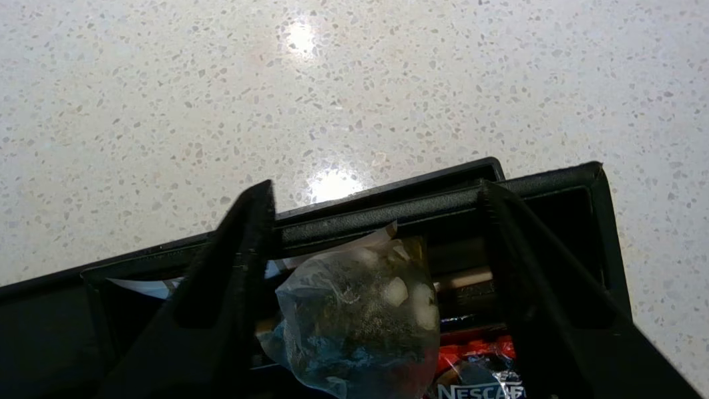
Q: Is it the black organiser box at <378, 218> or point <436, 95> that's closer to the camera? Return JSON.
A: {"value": "black organiser box at <378, 218>"}
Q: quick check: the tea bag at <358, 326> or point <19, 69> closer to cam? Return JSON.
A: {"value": "tea bag at <358, 326>"}
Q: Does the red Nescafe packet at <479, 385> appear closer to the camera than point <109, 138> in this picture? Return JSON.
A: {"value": true}
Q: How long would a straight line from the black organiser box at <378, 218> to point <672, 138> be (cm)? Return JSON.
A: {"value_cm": 20.7}
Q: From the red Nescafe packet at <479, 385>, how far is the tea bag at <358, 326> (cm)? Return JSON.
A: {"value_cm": 7.0}
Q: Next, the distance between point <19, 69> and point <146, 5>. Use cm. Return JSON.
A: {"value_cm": 8.1}
